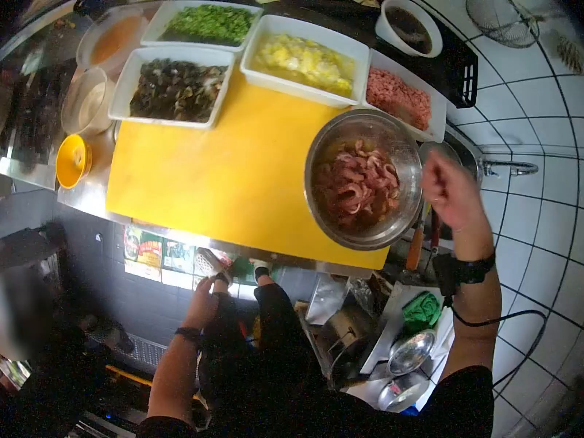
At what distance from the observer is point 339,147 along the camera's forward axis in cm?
39.4

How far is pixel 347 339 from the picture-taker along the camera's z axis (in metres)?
0.681

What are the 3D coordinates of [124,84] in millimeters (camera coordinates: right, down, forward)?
(-288, -232, 251)

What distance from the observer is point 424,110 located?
0.394m

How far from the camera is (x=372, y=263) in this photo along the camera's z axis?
456 millimetres

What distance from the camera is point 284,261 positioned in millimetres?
1158

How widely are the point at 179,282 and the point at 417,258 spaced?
3.790 ft

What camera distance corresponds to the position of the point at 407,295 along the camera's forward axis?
1.723 feet

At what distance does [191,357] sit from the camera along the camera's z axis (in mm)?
424

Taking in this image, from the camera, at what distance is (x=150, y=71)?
27.3 cm

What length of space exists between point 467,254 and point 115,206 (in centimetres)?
62.8

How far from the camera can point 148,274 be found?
41.53 inches

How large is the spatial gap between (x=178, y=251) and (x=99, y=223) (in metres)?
0.551

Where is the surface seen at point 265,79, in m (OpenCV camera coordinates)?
(-0.041, -0.215, 0.298)

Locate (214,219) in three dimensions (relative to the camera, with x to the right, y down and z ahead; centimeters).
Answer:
(-14.1, 0.2, 39.5)

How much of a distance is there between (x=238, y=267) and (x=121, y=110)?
0.986 meters

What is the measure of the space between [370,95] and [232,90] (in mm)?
259
